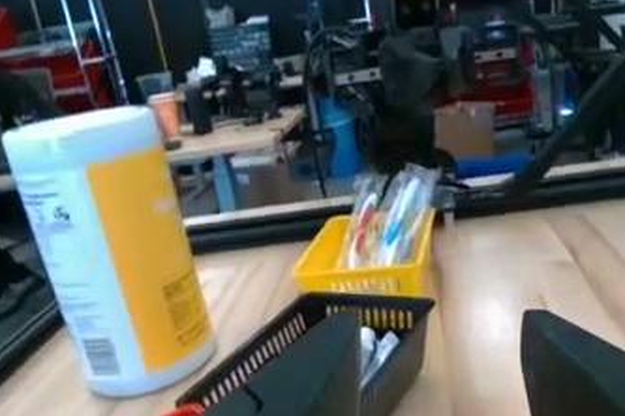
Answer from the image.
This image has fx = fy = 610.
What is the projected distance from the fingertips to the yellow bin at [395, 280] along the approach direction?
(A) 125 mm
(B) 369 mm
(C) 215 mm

B

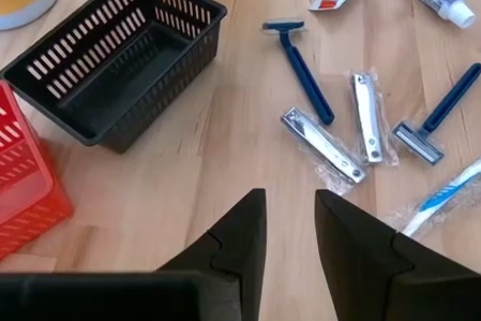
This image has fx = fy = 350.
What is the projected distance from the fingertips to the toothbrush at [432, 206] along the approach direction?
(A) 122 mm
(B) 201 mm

A

